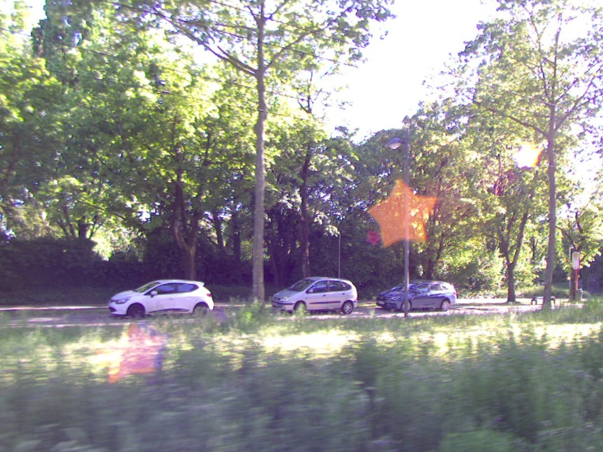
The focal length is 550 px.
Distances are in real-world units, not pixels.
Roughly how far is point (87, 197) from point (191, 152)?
6056 mm

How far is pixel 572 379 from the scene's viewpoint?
485 cm

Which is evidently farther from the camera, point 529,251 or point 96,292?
point 529,251

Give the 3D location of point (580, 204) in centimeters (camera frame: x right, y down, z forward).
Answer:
(1980, -144, 3950)

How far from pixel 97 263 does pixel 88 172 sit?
16.4ft

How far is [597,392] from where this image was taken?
5283 millimetres

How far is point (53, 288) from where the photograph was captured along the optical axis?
28.7 m

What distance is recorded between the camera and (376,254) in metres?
38.4

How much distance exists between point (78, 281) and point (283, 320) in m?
20.2

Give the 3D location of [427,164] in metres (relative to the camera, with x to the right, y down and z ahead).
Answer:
(7.73, -3.58, 34.26)

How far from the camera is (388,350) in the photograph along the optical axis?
539cm

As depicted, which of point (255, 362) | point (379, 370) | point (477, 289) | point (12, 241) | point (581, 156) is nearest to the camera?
point (379, 370)

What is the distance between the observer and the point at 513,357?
4735 mm

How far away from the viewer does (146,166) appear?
2284 cm

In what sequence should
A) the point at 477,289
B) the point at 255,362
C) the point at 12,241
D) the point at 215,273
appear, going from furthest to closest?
the point at 477,289, the point at 215,273, the point at 12,241, the point at 255,362

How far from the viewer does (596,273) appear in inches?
2968

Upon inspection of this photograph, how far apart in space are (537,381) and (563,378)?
842mm

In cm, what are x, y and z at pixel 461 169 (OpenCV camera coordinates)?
(952, -318, 3327)

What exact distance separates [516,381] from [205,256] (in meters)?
30.7

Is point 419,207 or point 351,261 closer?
point 419,207

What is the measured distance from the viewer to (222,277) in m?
34.9

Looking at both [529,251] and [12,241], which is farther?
[529,251]

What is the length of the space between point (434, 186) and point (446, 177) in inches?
106
